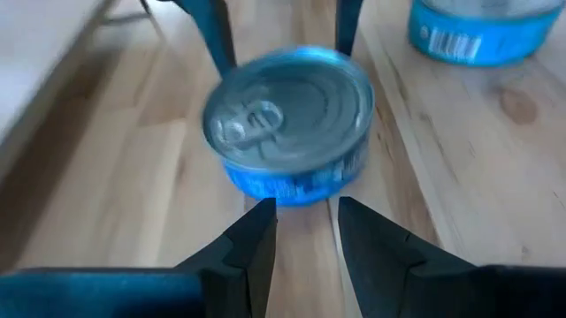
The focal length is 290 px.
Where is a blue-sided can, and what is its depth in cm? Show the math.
Pixel: (287, 114)
Opposite edges: (222, 160), (372, 90)
Size in the image = sqrt((372 - 222)^2 + (160 - 90)^2) = 166 px
Physical size ≈ 7.8 cm
Distance from the camera = focal length * physical size / size in the image = 290 * 7.8 / 166 = 13.6 cm
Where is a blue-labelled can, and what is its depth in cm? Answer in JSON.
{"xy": [469, 32], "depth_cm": 16.4}
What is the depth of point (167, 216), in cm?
15.3
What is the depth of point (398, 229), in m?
0.08
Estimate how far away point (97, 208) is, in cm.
16.5
